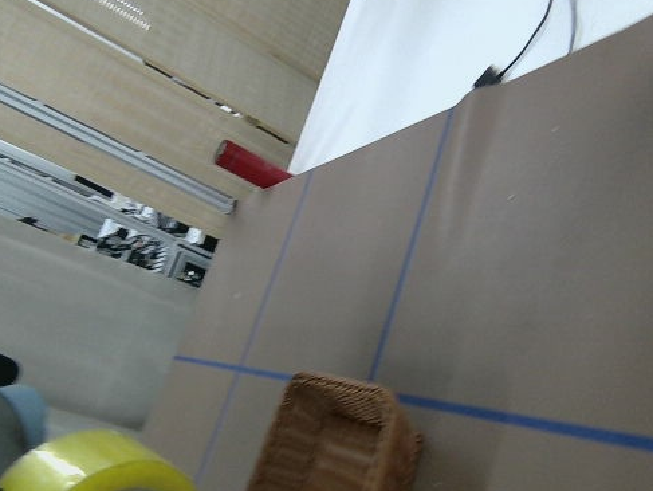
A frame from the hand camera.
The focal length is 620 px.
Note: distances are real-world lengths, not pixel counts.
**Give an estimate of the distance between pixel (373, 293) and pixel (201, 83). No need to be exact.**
The 3D distance between pixel (373, 293) and pixel (201, 83) comes to 1.4 meters.

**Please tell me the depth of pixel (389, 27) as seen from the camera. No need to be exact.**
Seen from the camera, pixel (389, 27) lies at a depth of 1.3 meters.

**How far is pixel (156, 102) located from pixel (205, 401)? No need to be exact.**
The real-world distance between pixel (156, 102) and pixel (205, 401) is approximately 1.2 meters.

